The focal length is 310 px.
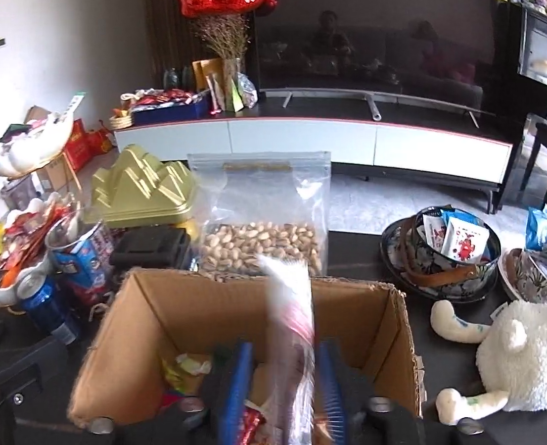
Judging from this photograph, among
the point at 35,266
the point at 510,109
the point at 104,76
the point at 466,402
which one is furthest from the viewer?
the point at 104,76

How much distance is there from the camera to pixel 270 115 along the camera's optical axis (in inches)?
50.76

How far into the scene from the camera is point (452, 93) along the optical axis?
4.154 ft

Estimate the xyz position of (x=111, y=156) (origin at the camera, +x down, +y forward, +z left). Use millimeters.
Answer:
(-596, 2277, 1361)

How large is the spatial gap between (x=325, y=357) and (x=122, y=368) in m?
0.208

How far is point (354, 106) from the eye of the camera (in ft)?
4.434

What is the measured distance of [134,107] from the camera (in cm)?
135.5

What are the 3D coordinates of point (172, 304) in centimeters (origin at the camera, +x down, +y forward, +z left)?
(7.7, 27.7, 9.9)

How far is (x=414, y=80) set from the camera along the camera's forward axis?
4.236 feet

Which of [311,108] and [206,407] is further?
[311,108]

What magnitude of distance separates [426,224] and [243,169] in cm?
28.1

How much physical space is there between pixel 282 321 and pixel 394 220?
125.5cm

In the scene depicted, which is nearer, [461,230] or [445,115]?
[461,230]

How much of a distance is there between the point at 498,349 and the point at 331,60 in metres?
1.424

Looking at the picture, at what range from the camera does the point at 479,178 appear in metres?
1.200

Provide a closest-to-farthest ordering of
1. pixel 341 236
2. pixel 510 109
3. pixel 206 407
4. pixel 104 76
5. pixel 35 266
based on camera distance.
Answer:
pixel 206 407, pixel 35 266, pixel 341 236, pixel 510 109, pixel 104 76

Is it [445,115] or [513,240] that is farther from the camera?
[445,115]

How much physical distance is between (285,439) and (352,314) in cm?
17.4

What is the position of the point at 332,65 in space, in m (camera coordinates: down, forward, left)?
(-0.781, 1.338, -0.277)

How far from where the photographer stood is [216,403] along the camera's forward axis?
0.242 feet

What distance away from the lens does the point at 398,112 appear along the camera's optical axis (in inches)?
50.32

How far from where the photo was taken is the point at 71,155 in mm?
2035

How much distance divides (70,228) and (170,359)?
0.277 metres
